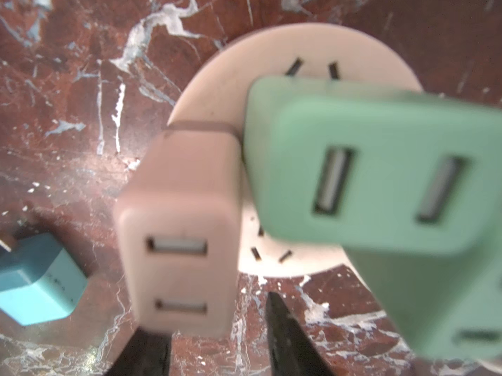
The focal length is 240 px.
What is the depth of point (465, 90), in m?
0.10
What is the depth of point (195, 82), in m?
0.08
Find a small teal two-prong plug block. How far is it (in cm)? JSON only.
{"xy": [32, 280], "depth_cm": 13.0}
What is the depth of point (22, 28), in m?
0.10
